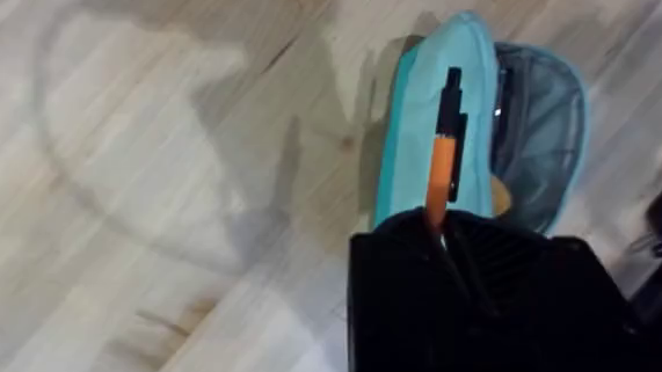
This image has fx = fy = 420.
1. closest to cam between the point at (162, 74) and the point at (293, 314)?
the point at (162, 74)
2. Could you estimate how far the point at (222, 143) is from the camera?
roughly 31.1 cm
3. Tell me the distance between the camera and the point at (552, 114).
roughly 29.7 cm
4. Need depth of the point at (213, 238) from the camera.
roughly 32.5 cm
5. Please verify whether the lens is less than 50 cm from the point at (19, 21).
yep
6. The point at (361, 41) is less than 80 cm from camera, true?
yep
